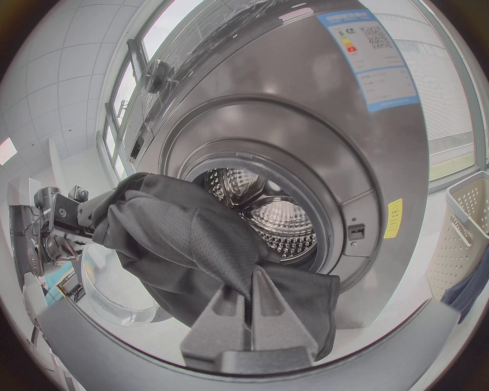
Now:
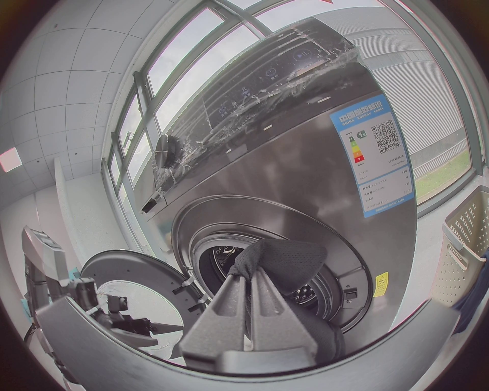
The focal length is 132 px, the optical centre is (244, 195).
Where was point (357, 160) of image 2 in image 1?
[349, 50]
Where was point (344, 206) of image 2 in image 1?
[346, 96]
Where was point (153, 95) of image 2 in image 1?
[148, 60]
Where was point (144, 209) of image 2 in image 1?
[132, 154]
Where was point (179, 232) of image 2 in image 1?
[167, 167]
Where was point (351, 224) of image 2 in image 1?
[356, 118]
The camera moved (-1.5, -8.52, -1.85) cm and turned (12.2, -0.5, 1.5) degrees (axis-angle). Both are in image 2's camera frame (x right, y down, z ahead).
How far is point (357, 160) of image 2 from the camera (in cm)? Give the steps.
Same point in image 1: (349, 50)
Lens distortion: too large to triangulate
Depth ~ 10.0 cm
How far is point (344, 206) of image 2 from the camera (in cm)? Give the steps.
Same point in image 1: (346, 96)
Lens distortion: too large to triangulate
Depth ~ 11.8 cm
